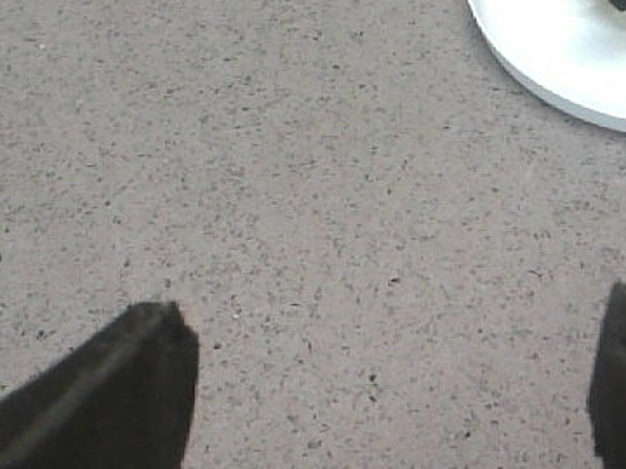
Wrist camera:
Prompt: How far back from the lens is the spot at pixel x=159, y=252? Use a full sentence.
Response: The distance from the camera to the spot at pixel x=159, y=252 comes out to 0.357 m.

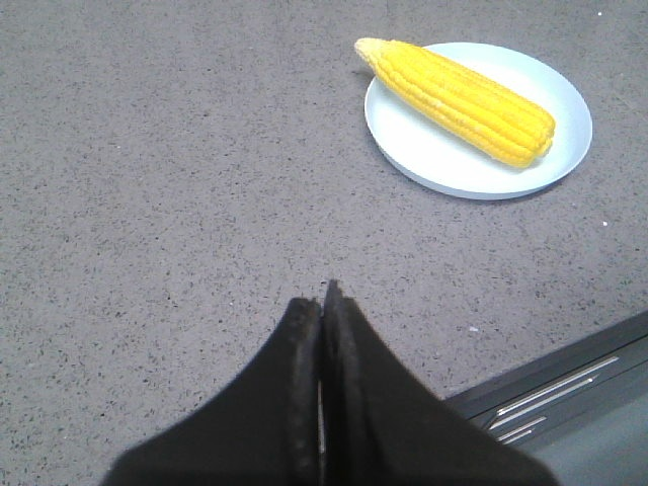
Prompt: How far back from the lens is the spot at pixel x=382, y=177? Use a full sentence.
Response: The distance from the camera to the spot at pixel x=382, y=177 comes out to 0.396 m.

